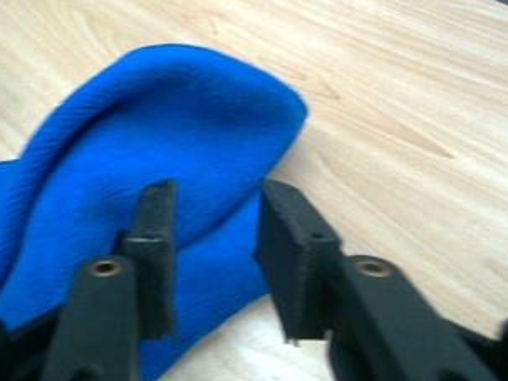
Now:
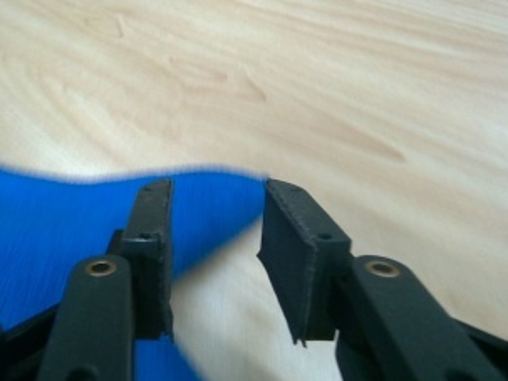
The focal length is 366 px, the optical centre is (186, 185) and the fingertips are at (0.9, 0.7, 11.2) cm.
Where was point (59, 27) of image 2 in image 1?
[162, 19]
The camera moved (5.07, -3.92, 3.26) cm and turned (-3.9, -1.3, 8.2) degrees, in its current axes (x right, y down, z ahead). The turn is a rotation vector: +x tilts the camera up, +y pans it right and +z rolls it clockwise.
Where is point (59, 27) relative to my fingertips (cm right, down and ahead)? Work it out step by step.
Same point in image 1: (162, 19)
Lens distortion: small
Without the rotation = (162, 19) rotated by (3.9, 1.3, -8.2) degrees = (144, -7)
Parallax in x = 144 - 59 = 85 px
Pixels from centre = 144 - 186 = -42 px
Depth = (focal length * move right - pixels from centre * move ahead) / parallax = (366 * 5.07 - (-42) * 3.26) / 85 = (1855.62 - (-136.92)) / 85 = 1992.54 / 85 = 23.4 cm
Right of the camera ≈ -8.3 cm
Down from the camera ≈ -10.2 cm
Offset = (right, down, depth) - fingertips = (-8.3, -10.2, 23.4) - (0.9, 0.7, 11.2) = (-9.2, -10.9, 12.2) cm
Between the fingers? no
